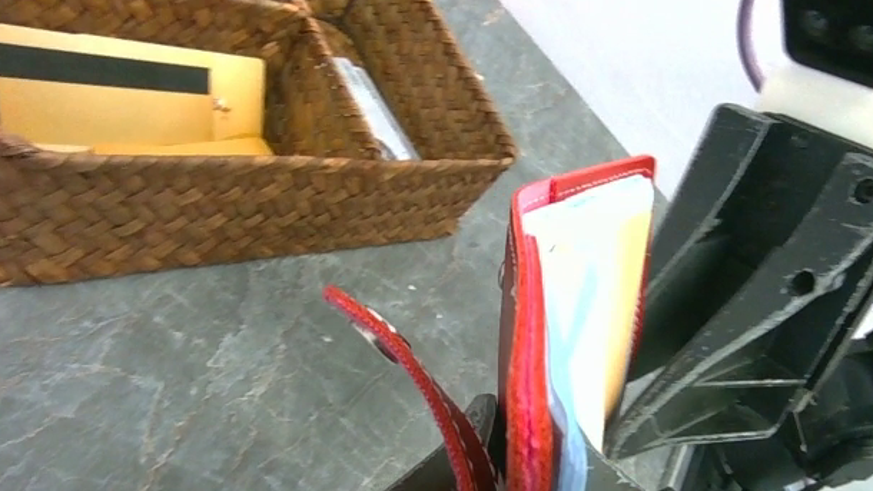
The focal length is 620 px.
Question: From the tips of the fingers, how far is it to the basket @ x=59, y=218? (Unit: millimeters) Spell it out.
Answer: one hundred ninety millimetres

